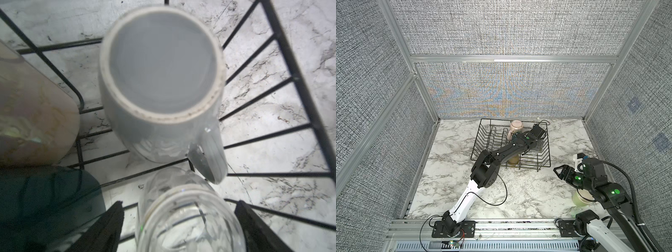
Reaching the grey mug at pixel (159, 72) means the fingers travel 7 millimeters left, 81 millimeters up and 2 millimeters forward.
